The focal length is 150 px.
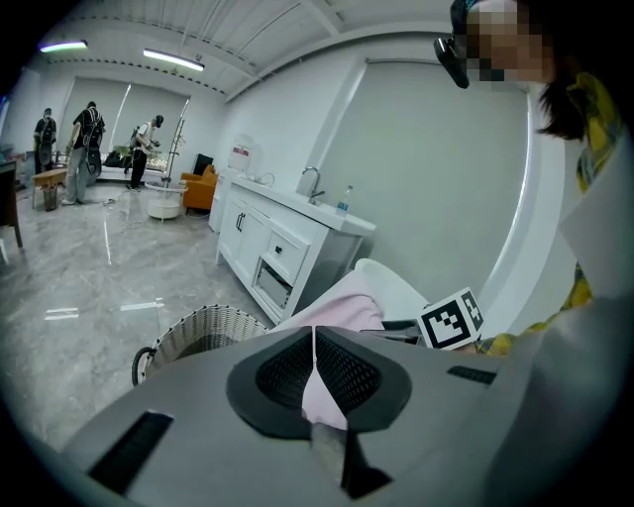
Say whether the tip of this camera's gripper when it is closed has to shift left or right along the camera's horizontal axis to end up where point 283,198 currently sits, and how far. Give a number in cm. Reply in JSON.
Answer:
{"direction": "left", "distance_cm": 14.8}

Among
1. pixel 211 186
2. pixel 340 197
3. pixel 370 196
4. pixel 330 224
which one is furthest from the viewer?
pixel 211 186

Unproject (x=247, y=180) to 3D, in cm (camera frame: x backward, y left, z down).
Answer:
(-83.2, 41.8, -46.2)

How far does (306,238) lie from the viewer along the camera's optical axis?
0.600 metres

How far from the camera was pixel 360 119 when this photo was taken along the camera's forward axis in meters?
1.007

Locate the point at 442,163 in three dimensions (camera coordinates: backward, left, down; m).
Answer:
(-0.714, -0.840, -0.598)

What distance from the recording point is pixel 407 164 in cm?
85.0

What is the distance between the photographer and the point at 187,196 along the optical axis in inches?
68.51

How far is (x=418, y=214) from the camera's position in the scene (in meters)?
0.849

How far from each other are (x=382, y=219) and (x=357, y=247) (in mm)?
311

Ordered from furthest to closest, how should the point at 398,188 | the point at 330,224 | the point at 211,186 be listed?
the point at 211,186, the point at 398,188, the point at 330,224

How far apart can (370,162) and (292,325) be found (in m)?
1.203

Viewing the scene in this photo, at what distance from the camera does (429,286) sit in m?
0.826

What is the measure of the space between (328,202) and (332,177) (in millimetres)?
224

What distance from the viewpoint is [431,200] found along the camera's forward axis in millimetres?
790

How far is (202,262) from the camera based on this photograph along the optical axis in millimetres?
1170

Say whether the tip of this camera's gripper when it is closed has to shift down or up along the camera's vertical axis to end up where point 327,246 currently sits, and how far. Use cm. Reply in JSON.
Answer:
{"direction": "up", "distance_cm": 8.8}

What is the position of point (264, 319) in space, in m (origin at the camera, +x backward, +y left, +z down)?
(-0.951, 0.337, 0.444)

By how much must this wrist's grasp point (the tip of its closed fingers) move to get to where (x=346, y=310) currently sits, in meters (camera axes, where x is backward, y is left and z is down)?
(-0.188, -0.058, 0.063)

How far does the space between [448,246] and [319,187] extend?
110.6cm

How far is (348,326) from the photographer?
0.283 meters

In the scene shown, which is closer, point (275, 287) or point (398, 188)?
point (275, 287)

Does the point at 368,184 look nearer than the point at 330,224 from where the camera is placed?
No

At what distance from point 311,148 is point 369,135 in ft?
1.638

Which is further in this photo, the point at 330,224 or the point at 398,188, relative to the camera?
the point at 398,188

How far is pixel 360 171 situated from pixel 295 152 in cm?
64.8

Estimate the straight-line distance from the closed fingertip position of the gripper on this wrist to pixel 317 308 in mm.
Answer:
231
